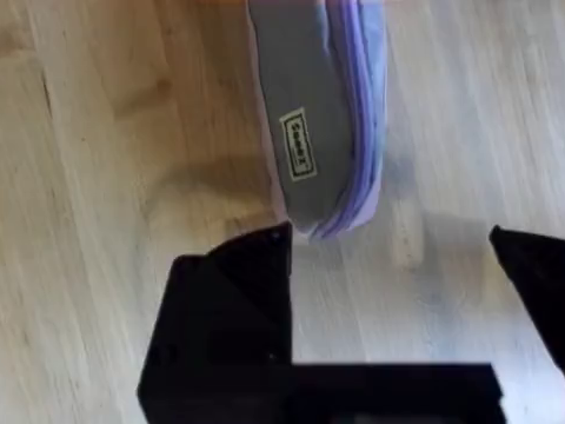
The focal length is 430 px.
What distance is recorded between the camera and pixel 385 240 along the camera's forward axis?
310mm

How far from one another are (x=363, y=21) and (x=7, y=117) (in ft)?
0.873

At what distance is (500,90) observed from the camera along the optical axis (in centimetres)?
30.6

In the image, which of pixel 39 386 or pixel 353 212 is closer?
pixel 353 212

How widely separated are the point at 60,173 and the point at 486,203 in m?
0.312

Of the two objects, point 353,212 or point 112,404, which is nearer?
point 353,212

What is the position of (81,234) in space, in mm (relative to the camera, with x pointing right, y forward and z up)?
(-147, 319, -17)

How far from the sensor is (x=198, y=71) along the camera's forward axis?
31.5 cm

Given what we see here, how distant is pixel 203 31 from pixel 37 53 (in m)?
0.123

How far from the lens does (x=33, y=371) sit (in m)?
0.320

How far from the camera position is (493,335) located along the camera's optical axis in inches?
12.07

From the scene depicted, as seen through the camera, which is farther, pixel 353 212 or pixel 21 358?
pixel 21 358

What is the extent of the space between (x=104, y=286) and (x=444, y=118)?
277 mm

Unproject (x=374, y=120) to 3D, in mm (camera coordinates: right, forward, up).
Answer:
(47, 216, 46)

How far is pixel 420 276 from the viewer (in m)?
0.309

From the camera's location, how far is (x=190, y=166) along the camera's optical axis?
0.316m

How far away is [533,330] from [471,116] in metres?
0.162

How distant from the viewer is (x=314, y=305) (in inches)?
12.27

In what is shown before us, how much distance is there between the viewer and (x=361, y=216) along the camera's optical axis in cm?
24.4

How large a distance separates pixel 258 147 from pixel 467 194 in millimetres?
156

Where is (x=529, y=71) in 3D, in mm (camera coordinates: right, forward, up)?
(178, 305, 101)
